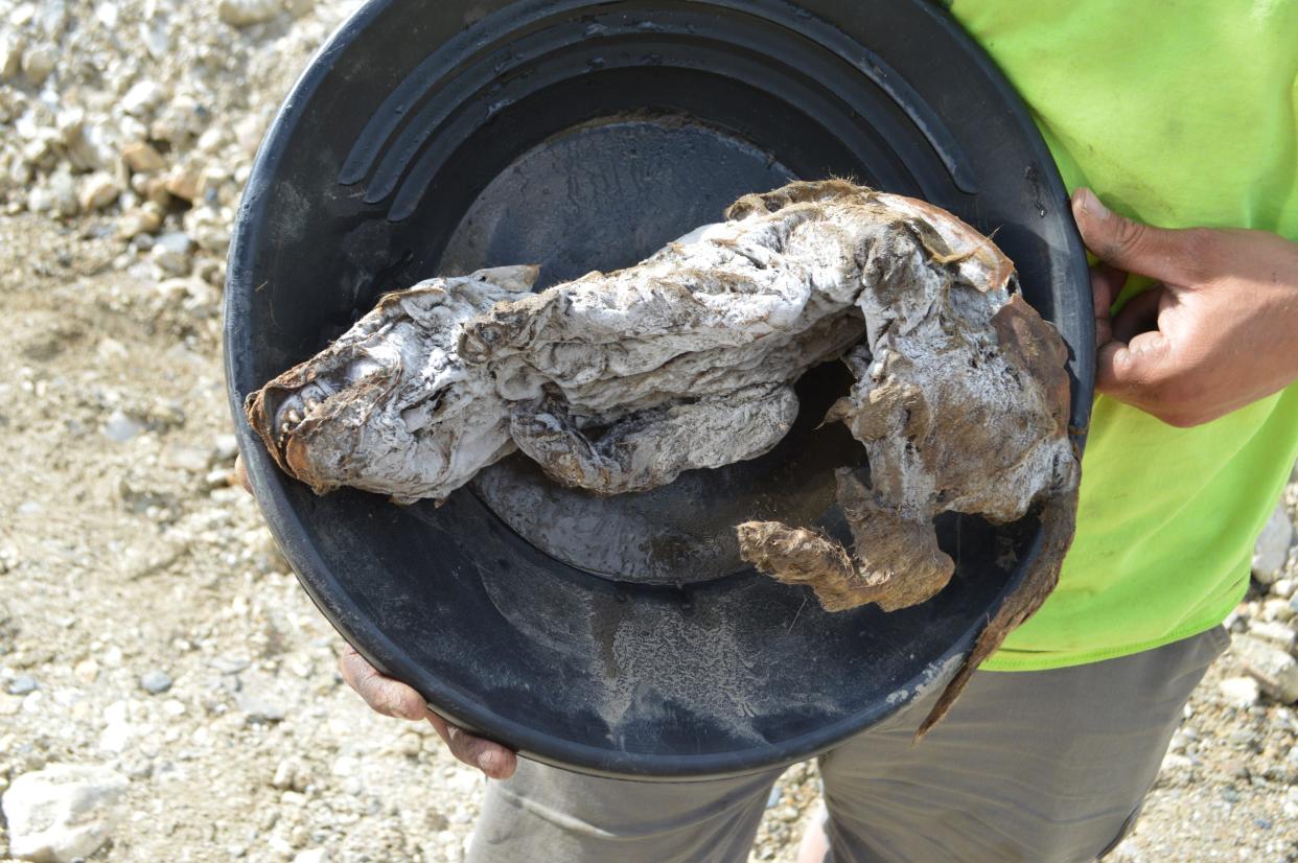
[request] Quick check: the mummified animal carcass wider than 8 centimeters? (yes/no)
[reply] yes
